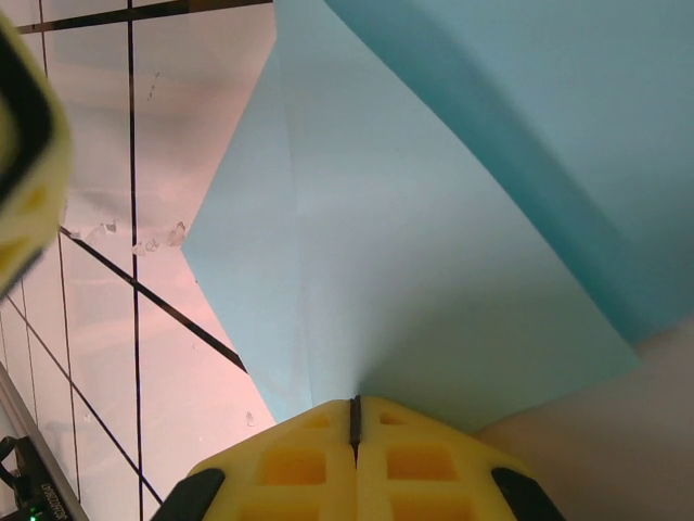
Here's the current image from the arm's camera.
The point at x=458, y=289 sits 0.079 meters from the camera.
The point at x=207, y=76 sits 0.122 meters from the camera.
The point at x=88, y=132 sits 0.189 meters from the camera.
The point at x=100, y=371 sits 0.226 meters from the camera.
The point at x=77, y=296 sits 0.233 meters from the camera.
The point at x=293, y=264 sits 0.109 meters from the camera.
